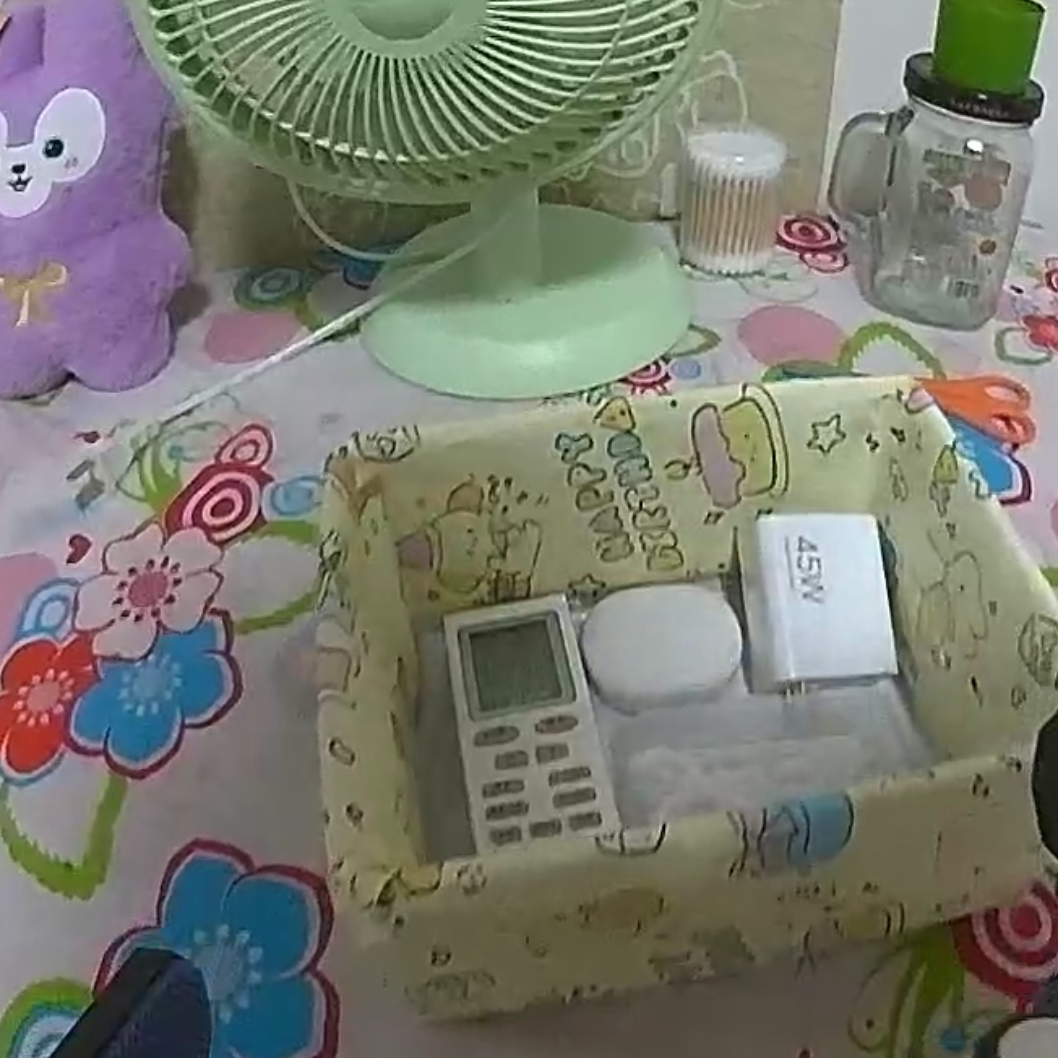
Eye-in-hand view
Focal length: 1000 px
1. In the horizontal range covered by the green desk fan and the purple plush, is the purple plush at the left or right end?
Left.
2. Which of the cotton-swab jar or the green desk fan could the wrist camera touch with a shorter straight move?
The green desk fan.
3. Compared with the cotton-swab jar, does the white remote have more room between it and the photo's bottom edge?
No.
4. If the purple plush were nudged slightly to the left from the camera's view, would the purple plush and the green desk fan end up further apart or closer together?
Further apart.
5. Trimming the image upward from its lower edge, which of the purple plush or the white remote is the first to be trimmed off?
The white remote.
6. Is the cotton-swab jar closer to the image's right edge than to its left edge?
Yes.
